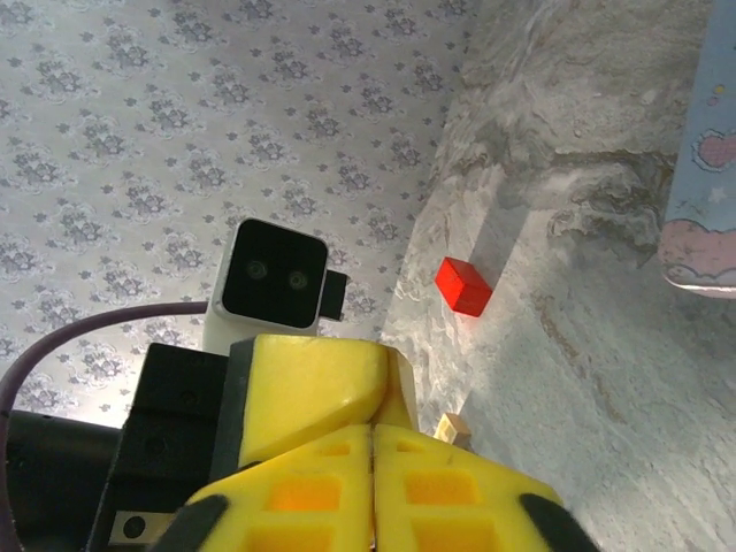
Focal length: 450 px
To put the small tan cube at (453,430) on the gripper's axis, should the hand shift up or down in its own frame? down
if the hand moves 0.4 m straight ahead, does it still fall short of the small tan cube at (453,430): No
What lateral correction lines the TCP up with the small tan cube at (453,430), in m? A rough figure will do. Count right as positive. 0.07
